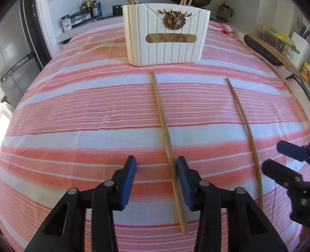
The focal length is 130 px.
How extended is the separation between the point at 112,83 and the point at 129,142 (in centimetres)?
11.4

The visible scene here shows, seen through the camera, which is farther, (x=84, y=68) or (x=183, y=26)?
(x=84, y=68)

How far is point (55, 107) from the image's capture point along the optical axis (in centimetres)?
16.7

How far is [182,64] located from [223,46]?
24.9 centimetres

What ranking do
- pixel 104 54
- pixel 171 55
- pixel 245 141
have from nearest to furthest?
1. pixel 245 141
2. pixel 171 55
3. pixel 104 54

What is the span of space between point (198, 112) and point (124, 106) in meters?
0.100

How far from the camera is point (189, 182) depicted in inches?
3.09

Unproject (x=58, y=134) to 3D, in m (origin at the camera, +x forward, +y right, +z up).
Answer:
(0.139, -0.137, -0.011)

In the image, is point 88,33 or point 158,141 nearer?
point 158,141

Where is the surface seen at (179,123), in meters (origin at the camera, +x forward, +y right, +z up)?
(0.150, 0.030, 0.003)

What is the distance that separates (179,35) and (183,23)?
0.088 feet

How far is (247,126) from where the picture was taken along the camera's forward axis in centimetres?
14.7

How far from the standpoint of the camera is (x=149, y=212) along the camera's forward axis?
9.6 centimetres

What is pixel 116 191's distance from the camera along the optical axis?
0.230 feet

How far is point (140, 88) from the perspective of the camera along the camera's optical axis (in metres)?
0.184

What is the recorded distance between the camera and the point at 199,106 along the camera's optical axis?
0.544 feet

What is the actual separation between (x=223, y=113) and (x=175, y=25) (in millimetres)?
163

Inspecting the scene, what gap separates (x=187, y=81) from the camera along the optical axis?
0.195m

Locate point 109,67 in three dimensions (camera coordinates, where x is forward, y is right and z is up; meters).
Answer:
(0.220, -0.092, 0.117)

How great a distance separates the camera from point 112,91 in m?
0.182

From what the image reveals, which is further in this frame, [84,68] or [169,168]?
[84,68]

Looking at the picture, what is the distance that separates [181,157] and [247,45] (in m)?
0.640

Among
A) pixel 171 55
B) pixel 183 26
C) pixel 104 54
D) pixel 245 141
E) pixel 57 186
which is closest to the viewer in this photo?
pixel 57 186
